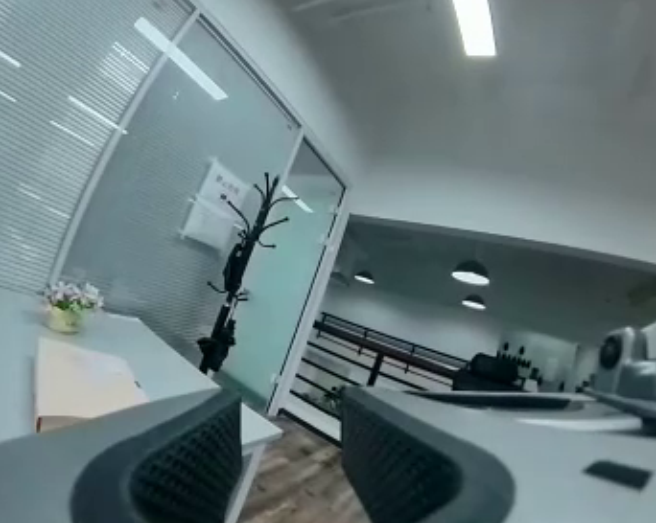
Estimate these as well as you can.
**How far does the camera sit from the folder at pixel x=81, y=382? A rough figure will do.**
0.5 m.

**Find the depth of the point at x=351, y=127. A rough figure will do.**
2.7 m.

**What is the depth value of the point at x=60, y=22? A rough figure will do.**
0.6 m.

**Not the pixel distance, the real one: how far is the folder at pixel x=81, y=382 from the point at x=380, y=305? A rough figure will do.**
6.0 m.

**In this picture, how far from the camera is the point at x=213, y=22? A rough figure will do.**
1.2 m.

